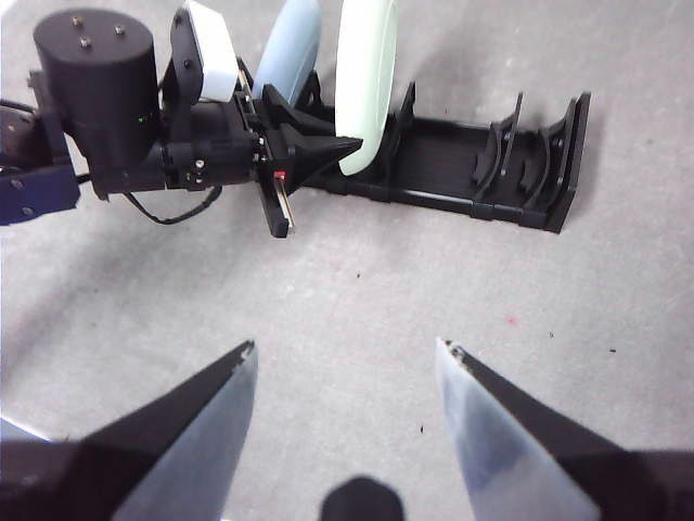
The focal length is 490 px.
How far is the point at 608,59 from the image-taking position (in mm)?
590

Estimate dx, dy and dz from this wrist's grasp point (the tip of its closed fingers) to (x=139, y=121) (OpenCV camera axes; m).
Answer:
(-0.143, -0.117, 0.191)

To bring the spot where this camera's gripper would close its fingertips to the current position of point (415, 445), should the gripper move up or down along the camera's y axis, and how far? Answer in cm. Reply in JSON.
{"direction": "down", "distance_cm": 13.9}

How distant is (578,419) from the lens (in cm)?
42.1

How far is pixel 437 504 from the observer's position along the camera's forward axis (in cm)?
40.9

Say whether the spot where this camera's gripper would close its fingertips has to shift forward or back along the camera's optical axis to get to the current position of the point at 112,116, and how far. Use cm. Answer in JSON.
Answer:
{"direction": "forward", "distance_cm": 18.0}

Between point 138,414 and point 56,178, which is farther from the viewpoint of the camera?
point 56,178

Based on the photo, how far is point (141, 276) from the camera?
55.5 cm

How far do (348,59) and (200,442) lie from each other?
346mm

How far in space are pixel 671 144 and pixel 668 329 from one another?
211 mm

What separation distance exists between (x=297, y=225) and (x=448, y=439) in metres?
0.276

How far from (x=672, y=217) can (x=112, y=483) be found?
0.554m

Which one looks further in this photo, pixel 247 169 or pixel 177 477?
pixel 247 169

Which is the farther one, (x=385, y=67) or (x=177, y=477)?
(x=385, y=67)

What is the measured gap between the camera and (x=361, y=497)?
399 mm

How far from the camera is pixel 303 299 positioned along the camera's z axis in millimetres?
513

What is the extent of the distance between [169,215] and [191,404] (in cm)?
53.9

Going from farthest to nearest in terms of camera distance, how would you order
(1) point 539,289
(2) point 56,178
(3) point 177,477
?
(1) point 539,289 → (2) point 56,178 → (3) point 177,477

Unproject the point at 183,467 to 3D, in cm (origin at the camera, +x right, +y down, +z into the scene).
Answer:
(-2.9, 3.5, 8.3)

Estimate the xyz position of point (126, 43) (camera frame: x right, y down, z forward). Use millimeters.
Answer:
(-138, -130, 296)

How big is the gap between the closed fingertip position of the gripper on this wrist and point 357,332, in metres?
0.357

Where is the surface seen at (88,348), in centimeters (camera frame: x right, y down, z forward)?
(-28.5, 9.6, 52.5)

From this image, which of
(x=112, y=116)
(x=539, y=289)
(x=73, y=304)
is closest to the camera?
(x=112, y=116)

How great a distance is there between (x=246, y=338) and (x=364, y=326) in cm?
12.3

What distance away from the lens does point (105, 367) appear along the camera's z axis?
511 mm

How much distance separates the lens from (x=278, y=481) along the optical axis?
1.432ft

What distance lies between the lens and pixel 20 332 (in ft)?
1.793
